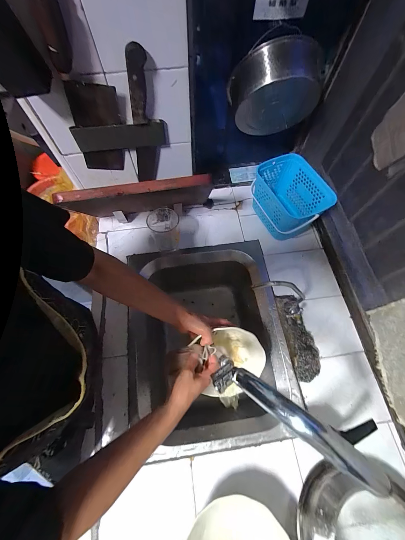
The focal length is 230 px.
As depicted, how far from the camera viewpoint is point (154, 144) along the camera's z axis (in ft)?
1.714

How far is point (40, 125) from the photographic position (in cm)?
46.2

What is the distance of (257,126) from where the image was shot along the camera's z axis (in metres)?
0.576

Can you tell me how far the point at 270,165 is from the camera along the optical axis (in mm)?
633

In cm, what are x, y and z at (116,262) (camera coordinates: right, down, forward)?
(-16.9, -1.6, 44.4)

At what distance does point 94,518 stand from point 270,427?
35.4cm

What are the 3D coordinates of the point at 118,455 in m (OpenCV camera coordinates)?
(-0.132, 0.292, 0.362)

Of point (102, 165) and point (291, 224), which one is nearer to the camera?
point (102, 165)

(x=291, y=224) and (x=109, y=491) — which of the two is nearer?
(x=109, y=491)

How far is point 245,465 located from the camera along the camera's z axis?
48.5cm

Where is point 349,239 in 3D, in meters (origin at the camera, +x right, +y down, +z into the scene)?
(0.411, -0.088, 0.633)

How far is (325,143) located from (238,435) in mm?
842

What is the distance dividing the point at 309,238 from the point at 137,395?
63.7cm

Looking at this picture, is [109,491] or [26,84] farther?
[26,84]

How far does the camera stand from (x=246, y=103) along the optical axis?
0.503 meters

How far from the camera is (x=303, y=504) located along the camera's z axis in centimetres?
44.2

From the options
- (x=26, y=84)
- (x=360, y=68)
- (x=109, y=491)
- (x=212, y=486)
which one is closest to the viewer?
(x=109, y=491)

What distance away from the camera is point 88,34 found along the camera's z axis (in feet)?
1.154

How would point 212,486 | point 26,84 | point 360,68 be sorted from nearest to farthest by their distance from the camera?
point 26,84 < point 212,486 < point 360,68

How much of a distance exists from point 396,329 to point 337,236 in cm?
28.5

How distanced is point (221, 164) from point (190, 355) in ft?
2.037

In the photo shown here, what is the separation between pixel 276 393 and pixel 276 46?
595 millimetres

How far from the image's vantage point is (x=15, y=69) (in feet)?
1.142
